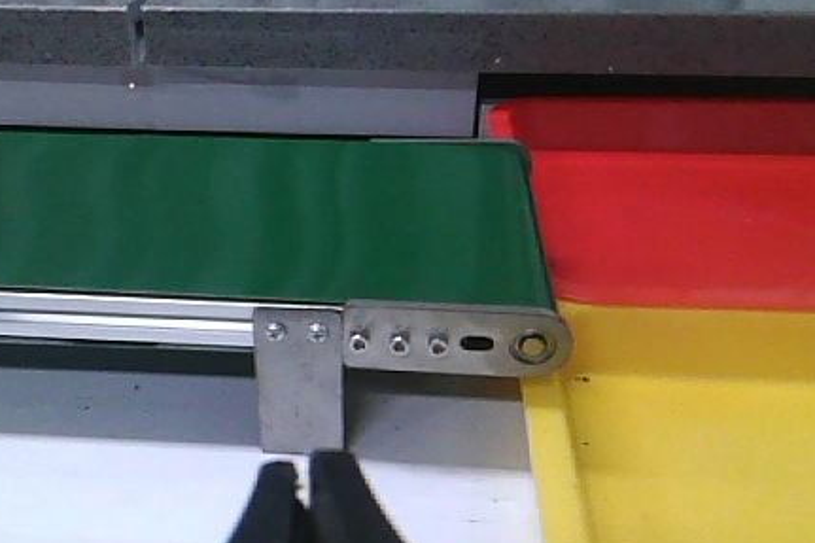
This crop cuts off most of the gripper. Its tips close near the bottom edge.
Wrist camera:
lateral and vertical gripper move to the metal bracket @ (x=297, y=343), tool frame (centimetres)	left 0.5; down 7.4
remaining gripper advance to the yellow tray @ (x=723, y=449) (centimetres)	22.0
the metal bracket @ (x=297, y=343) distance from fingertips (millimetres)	228
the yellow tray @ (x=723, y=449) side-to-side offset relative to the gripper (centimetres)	right 16.0
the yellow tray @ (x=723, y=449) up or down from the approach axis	down
